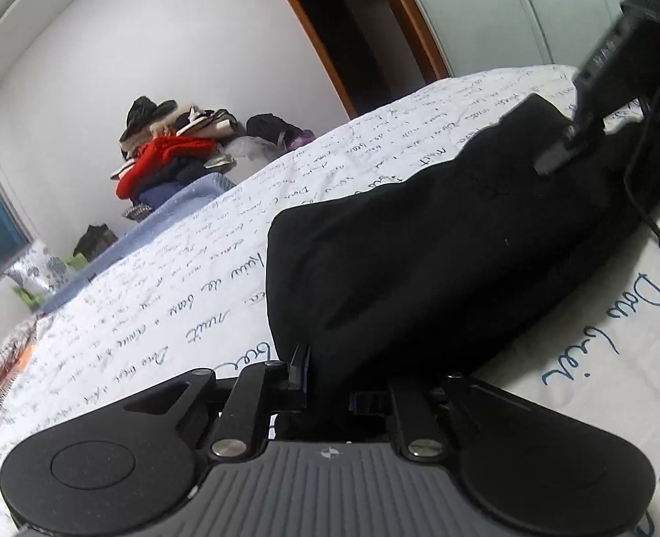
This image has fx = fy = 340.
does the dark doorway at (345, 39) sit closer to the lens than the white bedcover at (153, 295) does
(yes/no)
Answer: no
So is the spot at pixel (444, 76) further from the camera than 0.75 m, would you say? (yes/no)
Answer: yes
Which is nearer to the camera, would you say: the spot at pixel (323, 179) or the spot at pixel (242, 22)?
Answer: spot at pixel (323, 179)
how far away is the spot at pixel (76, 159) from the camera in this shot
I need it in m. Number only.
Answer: 2.09
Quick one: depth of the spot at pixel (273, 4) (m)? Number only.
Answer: 1.86
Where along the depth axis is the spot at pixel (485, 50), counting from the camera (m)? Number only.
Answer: 0.95
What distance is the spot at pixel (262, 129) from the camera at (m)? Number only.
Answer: 2.13
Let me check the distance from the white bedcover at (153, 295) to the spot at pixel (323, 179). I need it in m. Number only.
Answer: 0.24
